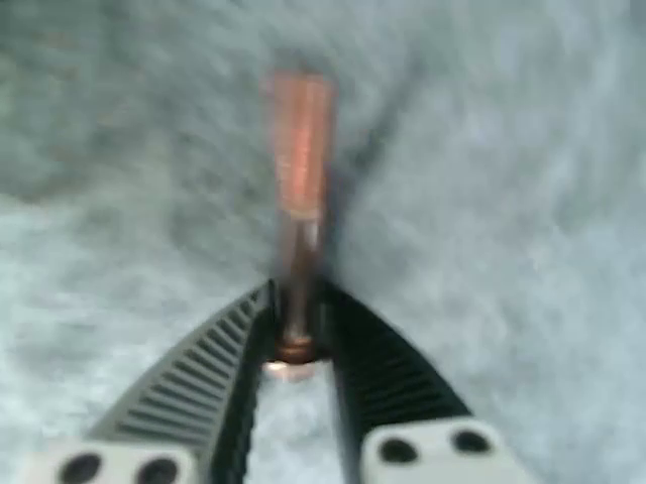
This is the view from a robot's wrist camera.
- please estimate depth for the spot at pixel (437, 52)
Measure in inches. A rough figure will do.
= 4
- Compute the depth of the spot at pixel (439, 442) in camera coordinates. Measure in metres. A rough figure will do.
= 0.07
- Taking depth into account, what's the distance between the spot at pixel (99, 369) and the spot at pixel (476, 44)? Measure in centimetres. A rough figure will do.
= 14
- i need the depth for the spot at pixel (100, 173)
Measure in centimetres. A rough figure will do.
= 11
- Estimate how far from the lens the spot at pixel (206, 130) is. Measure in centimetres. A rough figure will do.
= 11
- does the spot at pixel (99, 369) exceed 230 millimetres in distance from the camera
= no
